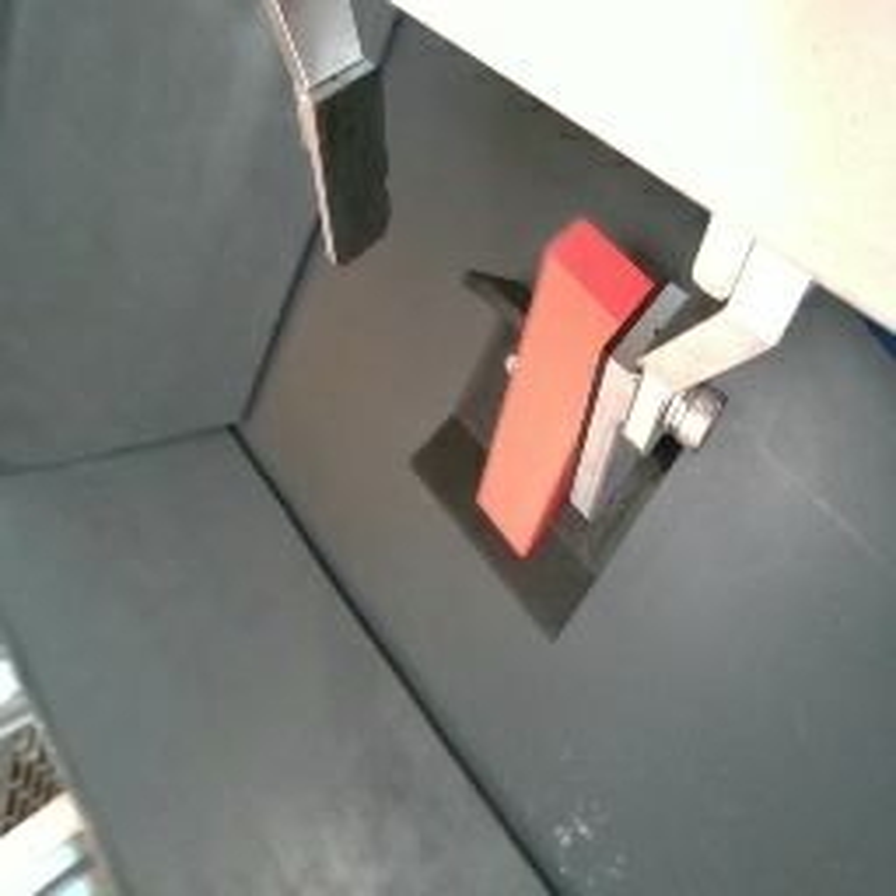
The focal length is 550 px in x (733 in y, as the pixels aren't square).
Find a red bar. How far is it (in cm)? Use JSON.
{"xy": [586, 292], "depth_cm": 20.7}
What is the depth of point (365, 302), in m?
0.40
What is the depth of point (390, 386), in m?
0.39
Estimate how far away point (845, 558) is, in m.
0.27
